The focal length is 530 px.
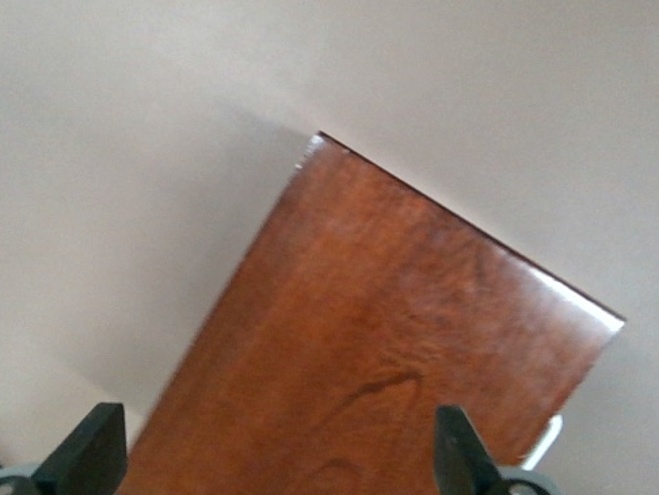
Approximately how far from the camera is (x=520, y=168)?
1.883 ft

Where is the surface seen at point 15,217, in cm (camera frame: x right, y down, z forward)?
(-39.0, -3.7, 63.6)

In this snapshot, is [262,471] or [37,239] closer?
[262,471]

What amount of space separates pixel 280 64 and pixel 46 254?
36.8 cm

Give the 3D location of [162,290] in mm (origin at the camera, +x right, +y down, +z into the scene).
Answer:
(-202, 52, 628)

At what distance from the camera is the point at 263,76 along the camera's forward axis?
58.9cm

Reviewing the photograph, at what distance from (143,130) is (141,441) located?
0.36 meters

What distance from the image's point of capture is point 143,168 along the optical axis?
61.4 centimetres

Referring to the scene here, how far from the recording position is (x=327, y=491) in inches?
16.17

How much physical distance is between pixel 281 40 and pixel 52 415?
0.55 m

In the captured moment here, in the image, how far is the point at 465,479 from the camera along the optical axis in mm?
120

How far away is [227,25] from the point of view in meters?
0.59

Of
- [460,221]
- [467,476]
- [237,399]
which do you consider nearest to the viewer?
[467,476]

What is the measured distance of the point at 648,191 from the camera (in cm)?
56.5

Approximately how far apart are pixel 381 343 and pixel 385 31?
0.36 m

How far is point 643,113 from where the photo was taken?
1.825 ft

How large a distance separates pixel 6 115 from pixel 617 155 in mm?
709

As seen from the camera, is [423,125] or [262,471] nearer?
[262,471]

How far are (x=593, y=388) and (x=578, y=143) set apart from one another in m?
0.27

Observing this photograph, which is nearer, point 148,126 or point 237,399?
point 237,399

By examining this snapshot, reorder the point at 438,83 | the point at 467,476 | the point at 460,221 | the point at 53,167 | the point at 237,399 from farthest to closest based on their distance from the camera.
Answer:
the point at 53,167 → the point at 438,83 → the point at 237,399 → the point at 460,221 → the point at 467,476

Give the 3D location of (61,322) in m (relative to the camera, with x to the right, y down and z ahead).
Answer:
(-0.335, 0.093, 0.645)

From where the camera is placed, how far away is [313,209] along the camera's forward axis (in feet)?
1.27
